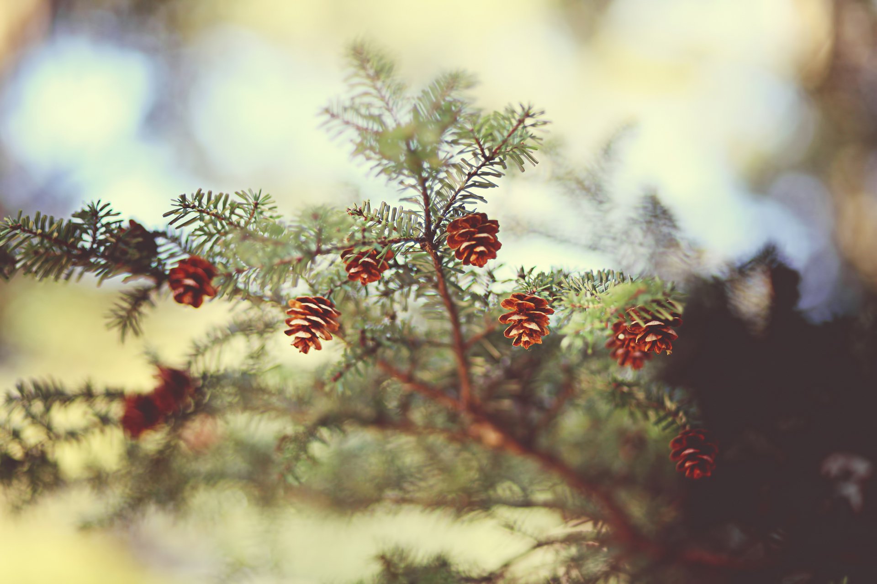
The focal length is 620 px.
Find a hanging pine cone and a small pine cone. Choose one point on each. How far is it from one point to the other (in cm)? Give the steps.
Hanging pine cone: pixel (525, 319), depth ~ 19.1 cm
Small pine cone: pixel (473, 238), depth ~ 19.1 cm
Gap in the image plane ~ 2.9 cm
Depth gap = 19.1 - 19.1 = 0.0 cm
Distance = sqrt(gap in the image plane**2 + depth gap**2) = sqrt(2.9**2 + 0.0**2) = 2.9 cm
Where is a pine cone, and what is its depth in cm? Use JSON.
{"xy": [311, 321], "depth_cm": 20.2}
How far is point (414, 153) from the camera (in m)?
0.191
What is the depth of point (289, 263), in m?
0.196
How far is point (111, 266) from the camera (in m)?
0.198
